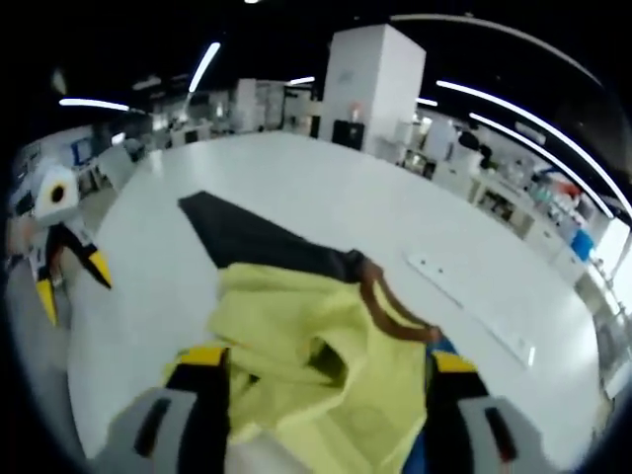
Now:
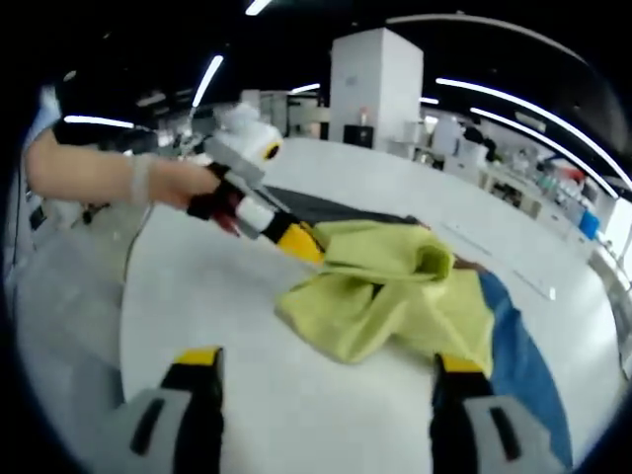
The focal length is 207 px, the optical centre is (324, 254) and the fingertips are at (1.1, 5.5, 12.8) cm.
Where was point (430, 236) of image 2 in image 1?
[342, 311]
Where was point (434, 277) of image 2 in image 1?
[328, 383]
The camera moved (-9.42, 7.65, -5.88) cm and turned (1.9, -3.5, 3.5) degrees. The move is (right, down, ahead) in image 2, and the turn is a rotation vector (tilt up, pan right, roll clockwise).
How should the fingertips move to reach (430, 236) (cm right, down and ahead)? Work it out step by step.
Same point in image 1: (342, 311)
Lens distortion: small
With the camera's turn undone = (342, 311) rotated by (-1.9, 3.5, -3.5) degrees = (359, 317)
Shift in y = 317 − 236 = 81 px
Pixels from centre = 317 − 254 = 63 px
Depth = (focal length × move down − pixels from centre × move ahead) ÷ shift = (207 × 7.65 − 63 × (-5.88)) ÷ 81 = (1583.55 − (-370.44)) ÷ 81 = 1953.99 ÷ 81 = 24.1 cm
Right of the camera ≈ 13.6 cm
Down from the camera ≈ -2.3 cm
From the fingertips = (right, down, depth) − fingertips = (13.6, -2.3, 24.1) − (1.1, 5.5, 12.8) = (12.5, -7.8, 11.3) cm
Between the fingers? no
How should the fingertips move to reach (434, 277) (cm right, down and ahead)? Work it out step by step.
Same point in image 1: (328, 383)
Lens distortion: too large to triangulate
Depth by eye ≈ 18.7 cm
Right of the camera ≈ 11.0 cm
Down from the camera ≈ 2.3 cm
From the fingertips = (right, down, depth) − fingertips = (11.0, 2.3, 18.7) − (1.1, 5.5, 12.8) = (9.9, -3.2, 5.9) cm
Between the fingers? no
